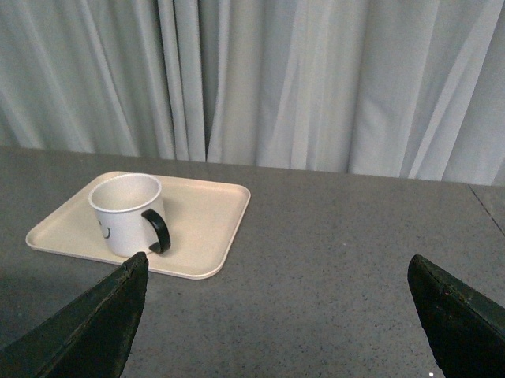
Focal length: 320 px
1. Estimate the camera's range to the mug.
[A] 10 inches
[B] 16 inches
B
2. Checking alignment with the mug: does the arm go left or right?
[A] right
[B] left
B
